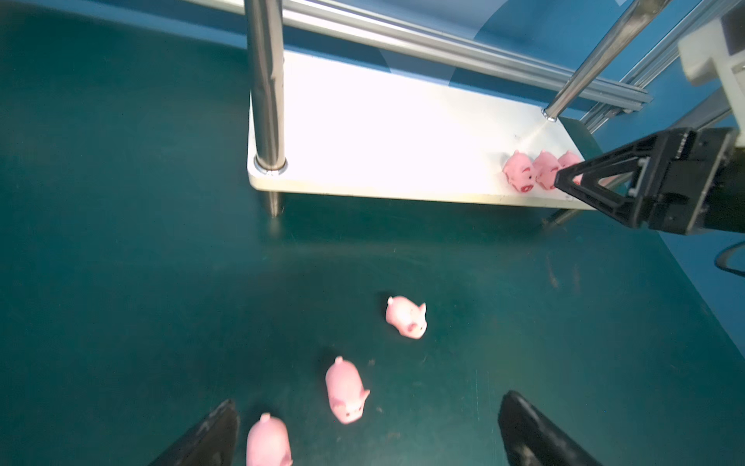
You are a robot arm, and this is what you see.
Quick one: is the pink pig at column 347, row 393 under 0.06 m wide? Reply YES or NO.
YES

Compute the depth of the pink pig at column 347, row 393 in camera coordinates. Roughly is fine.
Its depth is about 22 cm.

